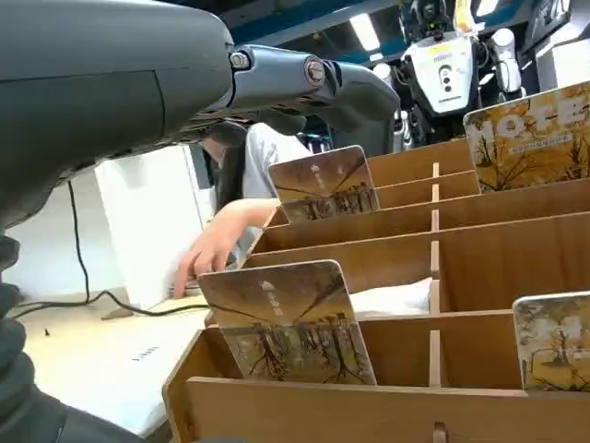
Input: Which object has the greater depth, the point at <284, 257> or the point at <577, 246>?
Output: the point at <284, 257>
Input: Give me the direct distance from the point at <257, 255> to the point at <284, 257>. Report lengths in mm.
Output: 16 millimetres
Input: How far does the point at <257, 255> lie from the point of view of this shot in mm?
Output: 211 millimetres
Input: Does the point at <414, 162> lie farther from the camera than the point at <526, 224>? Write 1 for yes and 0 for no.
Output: 1
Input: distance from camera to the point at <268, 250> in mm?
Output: 229 millimetres
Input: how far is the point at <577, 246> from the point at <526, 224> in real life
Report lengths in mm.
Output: 20 millimetres
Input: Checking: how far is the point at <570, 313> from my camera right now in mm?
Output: 89 millimetres
